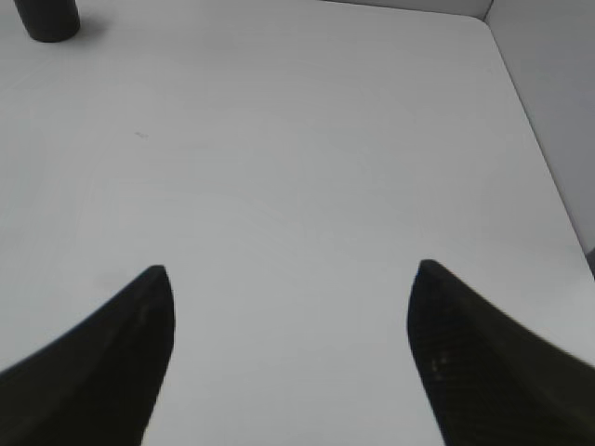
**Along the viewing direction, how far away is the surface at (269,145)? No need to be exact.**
around 43 cm

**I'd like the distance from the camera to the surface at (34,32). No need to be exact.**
around 49 cm

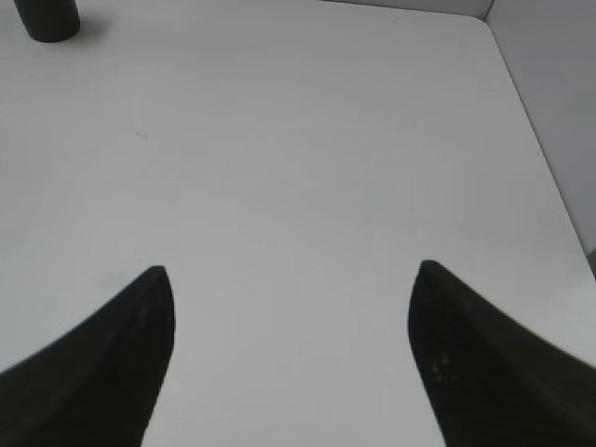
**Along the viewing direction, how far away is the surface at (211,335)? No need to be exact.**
around 32 cm

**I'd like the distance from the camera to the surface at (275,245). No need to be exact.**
around 37 cm

